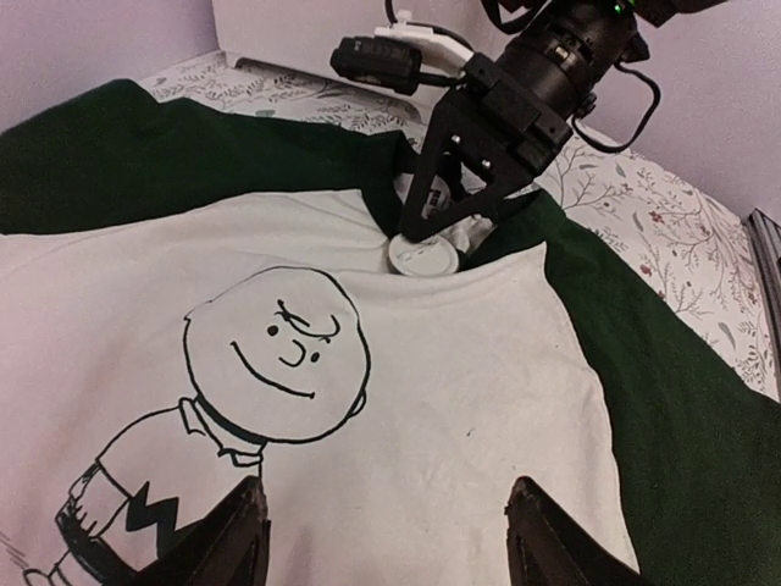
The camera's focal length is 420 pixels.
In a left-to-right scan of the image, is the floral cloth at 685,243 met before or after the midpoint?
after
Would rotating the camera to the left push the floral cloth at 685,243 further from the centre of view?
yes
